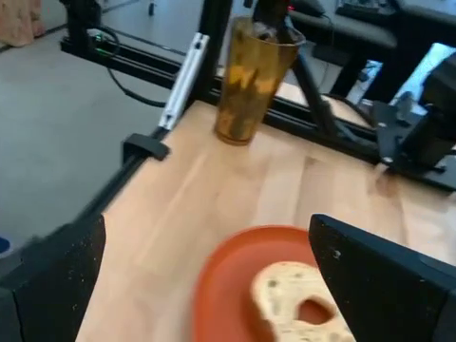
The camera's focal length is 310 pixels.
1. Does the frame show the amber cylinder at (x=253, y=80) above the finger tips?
Yes.
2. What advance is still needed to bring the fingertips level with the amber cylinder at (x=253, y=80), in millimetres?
Approx. 312 mm.
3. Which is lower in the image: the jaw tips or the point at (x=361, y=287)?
The point at (x=361, y=287).
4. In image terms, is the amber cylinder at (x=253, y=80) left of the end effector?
No.
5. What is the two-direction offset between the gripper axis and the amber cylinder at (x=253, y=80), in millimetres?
Right by 79 mm and up by 29 mm.
